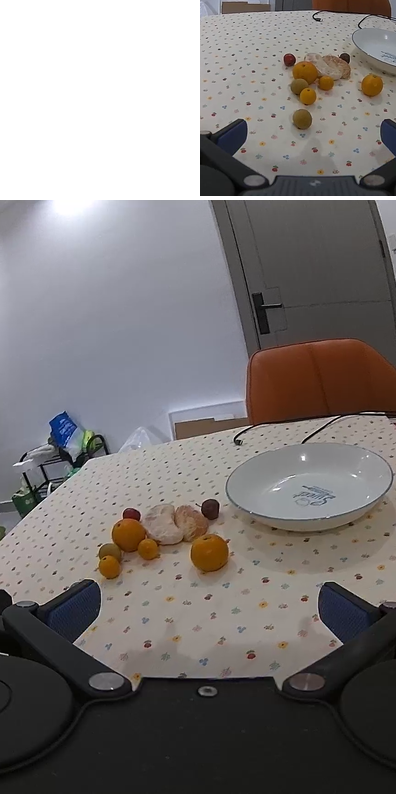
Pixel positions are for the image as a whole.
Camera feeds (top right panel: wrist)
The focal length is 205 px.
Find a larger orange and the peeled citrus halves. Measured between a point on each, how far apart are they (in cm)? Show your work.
Larger orange: at (305, 72), depth ≈ 33.6 cm
Peeled citrus halves: at (330, 64), depth ≈ 39.5 cm
Offset across the image ≈ 4.9 cm
Depth offset = 39.5 - 33.6 = 5.9 cm
Total distance = sqrt(offset across the image^2 + depth offset^2) = sqrt(4.9^2 + 5.9^2) = 7.7 cm
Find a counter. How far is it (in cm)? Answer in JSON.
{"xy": [207, 81], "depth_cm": 32.3}
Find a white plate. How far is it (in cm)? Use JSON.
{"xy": [392, 51], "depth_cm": 49.9}
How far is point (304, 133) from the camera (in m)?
0.262
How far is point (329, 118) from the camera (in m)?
0.290
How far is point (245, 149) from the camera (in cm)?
22.7
